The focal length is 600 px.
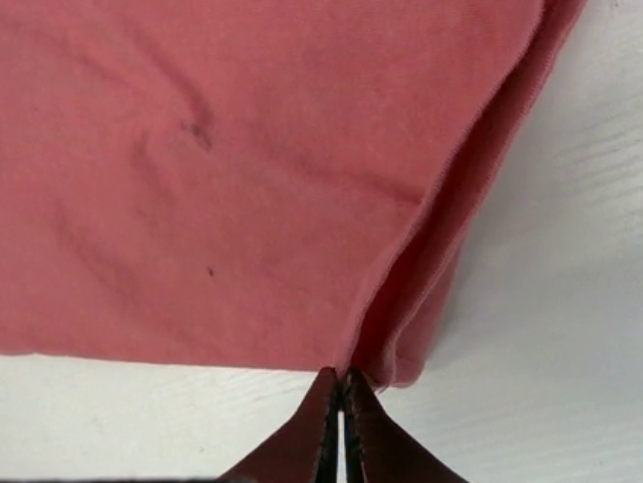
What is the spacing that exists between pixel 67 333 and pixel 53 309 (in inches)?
0.46

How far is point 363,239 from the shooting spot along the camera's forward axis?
0.657ft

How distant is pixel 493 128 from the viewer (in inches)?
6.90

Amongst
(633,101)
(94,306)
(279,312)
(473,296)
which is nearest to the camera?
(633,101)

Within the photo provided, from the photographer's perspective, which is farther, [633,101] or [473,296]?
[473,296]

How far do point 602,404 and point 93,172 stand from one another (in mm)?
200

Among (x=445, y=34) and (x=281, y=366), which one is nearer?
(x=445, y=34)

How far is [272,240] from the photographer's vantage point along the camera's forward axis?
21.3 cm

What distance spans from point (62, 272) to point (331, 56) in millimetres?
141

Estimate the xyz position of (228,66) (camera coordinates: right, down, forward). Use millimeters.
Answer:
(-30, -56, 201)

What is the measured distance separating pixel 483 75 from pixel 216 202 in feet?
0.33

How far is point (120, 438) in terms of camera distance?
26.5 centimetres

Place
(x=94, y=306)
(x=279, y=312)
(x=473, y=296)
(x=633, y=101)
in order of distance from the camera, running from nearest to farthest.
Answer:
(x=633, y=101), (x=473, y=296), (x=279, y=312), (x=94, y=306)

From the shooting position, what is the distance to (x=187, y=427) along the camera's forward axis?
251 mm

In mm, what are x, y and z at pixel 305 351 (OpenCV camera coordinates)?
(-6, 41, 220)

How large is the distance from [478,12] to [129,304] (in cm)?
16.5

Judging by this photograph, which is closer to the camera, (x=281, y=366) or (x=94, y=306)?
(x=281, y=366)

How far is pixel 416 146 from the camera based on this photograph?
185 millimetres

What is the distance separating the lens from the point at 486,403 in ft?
0.67

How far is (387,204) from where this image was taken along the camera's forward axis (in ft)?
0.64

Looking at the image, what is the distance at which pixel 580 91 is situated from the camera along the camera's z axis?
0.560ft

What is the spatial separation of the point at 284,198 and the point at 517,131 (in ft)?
0.26

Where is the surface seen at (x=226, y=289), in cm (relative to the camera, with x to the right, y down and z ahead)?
(-3.5, 1.8, 22.4)
